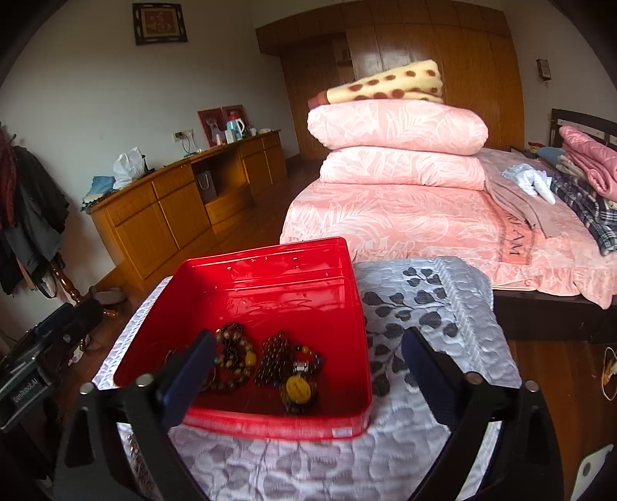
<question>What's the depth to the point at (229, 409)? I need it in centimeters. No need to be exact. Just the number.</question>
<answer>20</answer>
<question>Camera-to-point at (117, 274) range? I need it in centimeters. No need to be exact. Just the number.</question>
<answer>146</answer>
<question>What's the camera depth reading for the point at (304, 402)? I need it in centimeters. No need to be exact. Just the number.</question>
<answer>18</answer>
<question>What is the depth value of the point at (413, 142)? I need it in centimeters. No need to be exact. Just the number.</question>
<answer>66</answer>
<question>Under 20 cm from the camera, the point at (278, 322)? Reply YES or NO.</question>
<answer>NO</answer>
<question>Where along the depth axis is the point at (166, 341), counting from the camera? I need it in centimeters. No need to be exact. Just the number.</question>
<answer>26</answer>
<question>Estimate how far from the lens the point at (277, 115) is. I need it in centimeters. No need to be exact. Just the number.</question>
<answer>320</answer>
